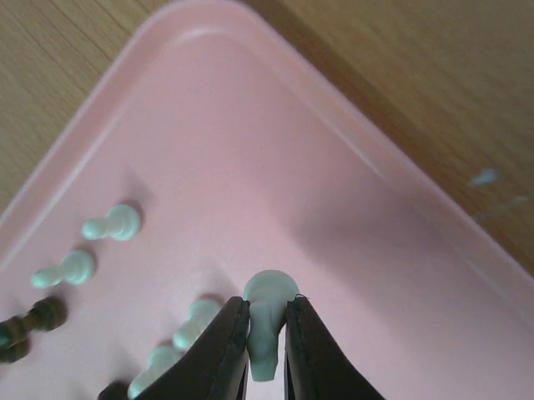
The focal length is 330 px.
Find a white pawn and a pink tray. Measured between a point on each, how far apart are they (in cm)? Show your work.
White pawn: at (121, 222), depth ≈ 13.6 cm
Pink tray: at (254, 171), depth ≈ 12.8 cm
Difference in the image plane ≈ 6.0 cm
Depth difference = 13.6 − 12.8 = 0.8 cm
Distance = √(difference in the image plane² + depth difference²) = √(6.0² + 0.8²) = 6.1 cm
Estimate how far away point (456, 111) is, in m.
0.111
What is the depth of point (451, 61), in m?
0.110
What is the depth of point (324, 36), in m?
0.120
